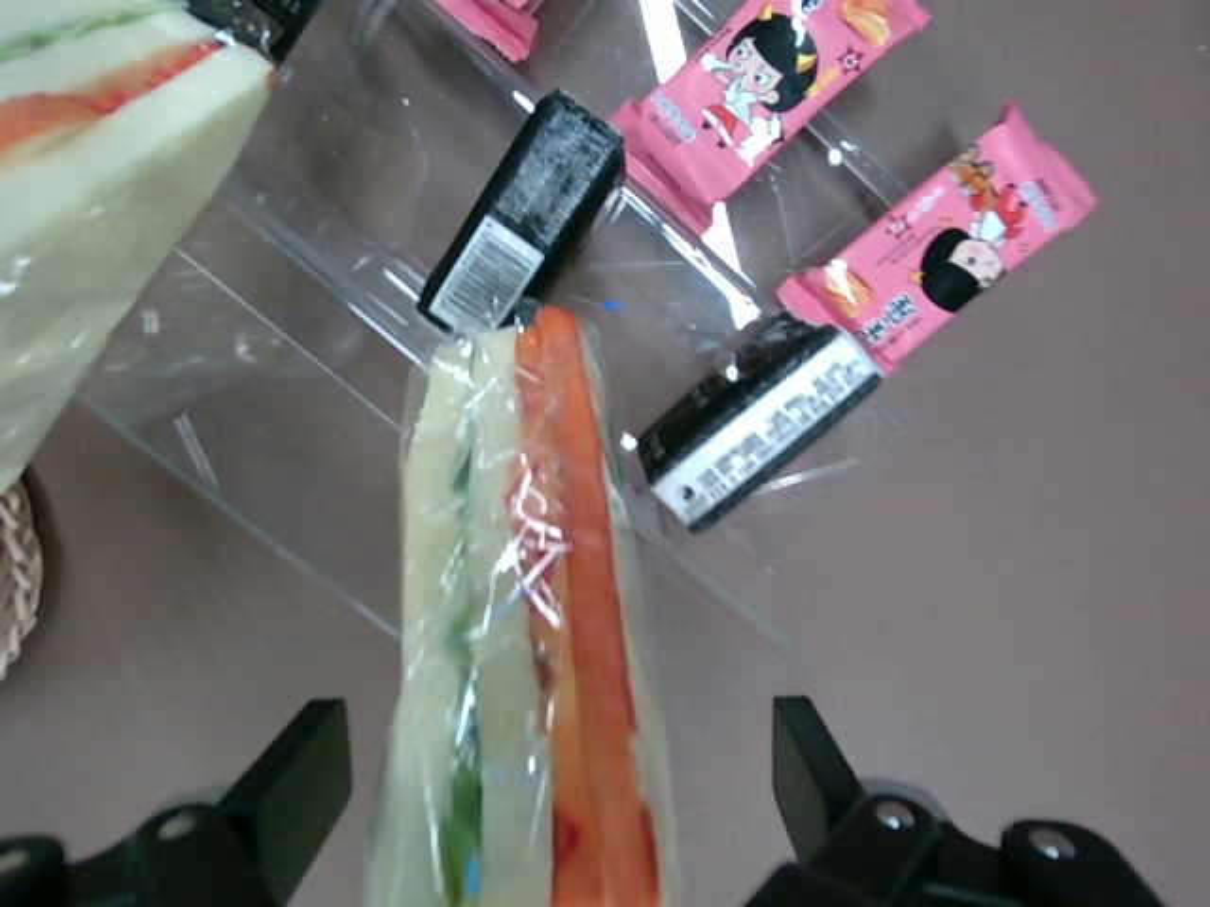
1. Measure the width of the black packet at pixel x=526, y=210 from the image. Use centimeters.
Just about 2.9 cm.
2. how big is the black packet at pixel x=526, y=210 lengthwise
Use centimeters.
around 7.2 cm
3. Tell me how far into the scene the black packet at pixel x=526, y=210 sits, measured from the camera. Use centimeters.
It's 20.3 cm away.
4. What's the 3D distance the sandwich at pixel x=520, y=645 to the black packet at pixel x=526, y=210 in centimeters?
Best guess: 12.1 cm.
